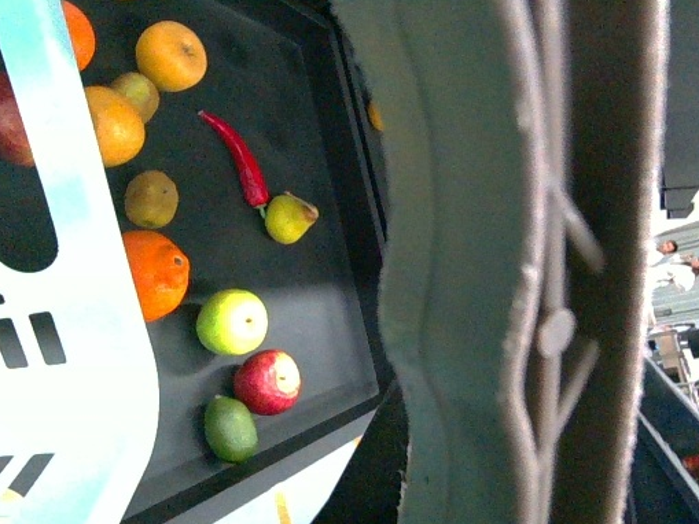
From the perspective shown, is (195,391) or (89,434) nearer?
(89,434)

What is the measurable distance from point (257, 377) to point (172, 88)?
1.204ft

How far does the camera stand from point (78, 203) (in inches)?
8.02

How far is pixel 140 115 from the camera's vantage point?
2.042ft

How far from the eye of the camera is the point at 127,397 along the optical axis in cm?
21.9

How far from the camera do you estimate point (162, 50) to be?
2.130 ft

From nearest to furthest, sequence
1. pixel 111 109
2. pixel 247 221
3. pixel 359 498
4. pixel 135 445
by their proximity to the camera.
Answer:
pixel 359 498 < pixel 135 445 < pixel 111 109 < pixel 247 221

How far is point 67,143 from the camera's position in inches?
7.93

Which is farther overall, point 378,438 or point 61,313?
point 61,313

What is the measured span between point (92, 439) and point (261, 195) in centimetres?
58.4

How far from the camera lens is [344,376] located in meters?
0.880

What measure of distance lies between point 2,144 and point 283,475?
513mm

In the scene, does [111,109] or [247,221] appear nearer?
[111,109]

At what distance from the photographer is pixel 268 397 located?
650mm

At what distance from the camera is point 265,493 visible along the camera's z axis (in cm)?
6.7

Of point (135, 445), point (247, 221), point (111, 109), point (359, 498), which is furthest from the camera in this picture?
point (247, 221)

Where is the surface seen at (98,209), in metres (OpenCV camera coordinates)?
(-0.092, -0.019, 0.206)

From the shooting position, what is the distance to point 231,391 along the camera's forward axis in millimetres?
676

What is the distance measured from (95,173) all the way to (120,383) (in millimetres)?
82

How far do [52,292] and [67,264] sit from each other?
1.9 centimetres

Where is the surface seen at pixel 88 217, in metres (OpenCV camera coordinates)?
(-0.096, -0.016, 0.208)

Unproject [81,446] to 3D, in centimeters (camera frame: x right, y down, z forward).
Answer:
(-10.2, 7.1, 21.4)

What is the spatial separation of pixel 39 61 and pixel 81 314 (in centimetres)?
9.6
